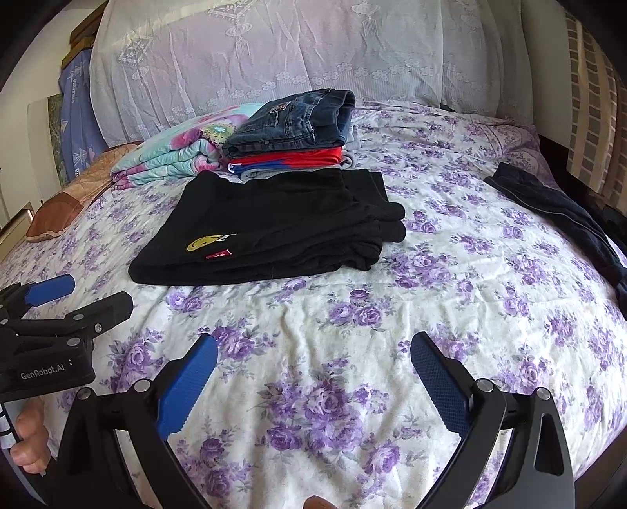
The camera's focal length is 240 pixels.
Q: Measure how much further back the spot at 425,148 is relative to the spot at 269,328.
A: 0.369 m.
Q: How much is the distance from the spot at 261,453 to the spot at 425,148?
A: 0.695 m.
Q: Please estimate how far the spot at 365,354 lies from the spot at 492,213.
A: 0.336 m.
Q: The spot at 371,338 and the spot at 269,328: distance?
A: 0.075 m.
